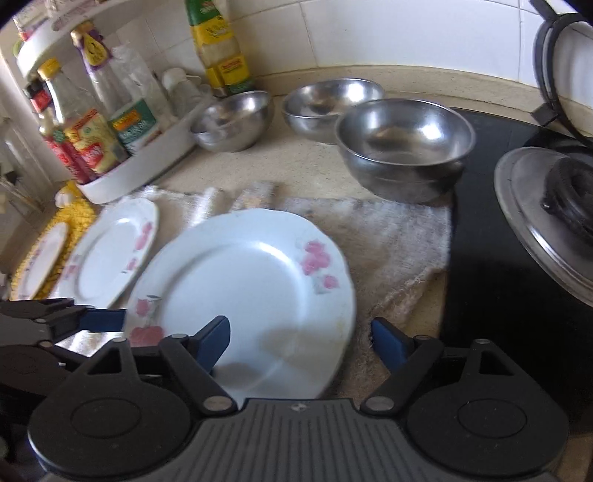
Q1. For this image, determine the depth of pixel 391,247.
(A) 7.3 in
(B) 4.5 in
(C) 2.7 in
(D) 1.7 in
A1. (A)

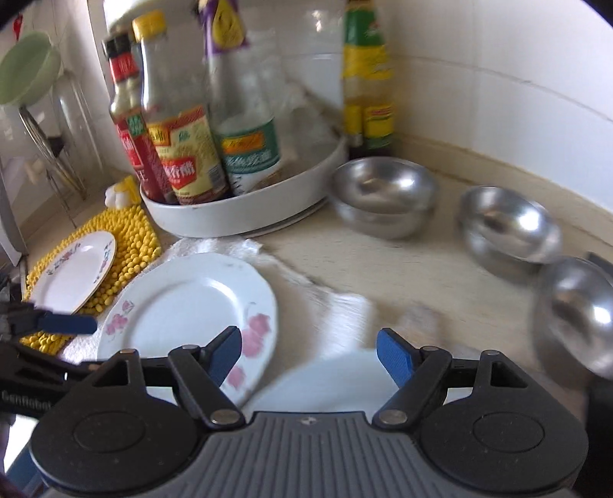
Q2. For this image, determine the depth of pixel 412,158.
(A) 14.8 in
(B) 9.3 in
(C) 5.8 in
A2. (A)

